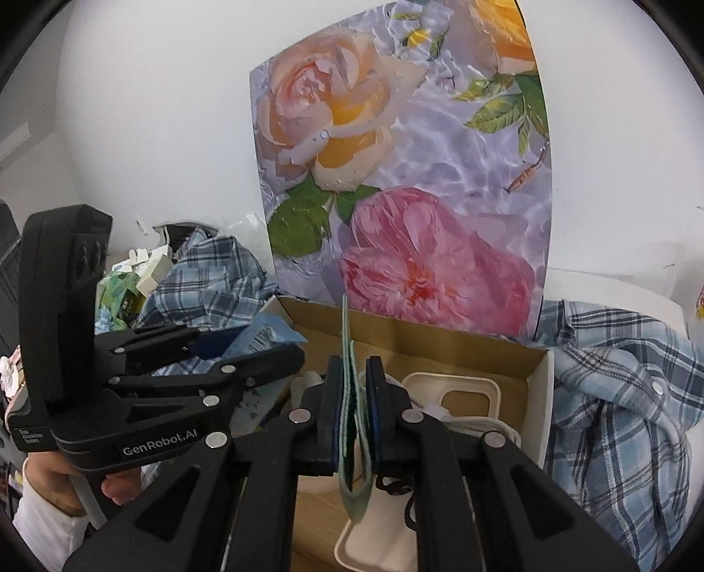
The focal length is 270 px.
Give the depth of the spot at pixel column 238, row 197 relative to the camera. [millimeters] That's 427 millimeters.
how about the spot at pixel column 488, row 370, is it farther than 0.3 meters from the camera no
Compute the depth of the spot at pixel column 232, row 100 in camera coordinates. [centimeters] Estimated at 29.4 centimeters.
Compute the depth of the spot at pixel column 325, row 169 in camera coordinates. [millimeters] It's 233 millimeters away.
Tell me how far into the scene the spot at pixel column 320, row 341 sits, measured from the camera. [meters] Roughly 0.247 meters from the viewpoint.
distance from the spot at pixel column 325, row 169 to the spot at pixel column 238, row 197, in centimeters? Around 26.6 centimeters.
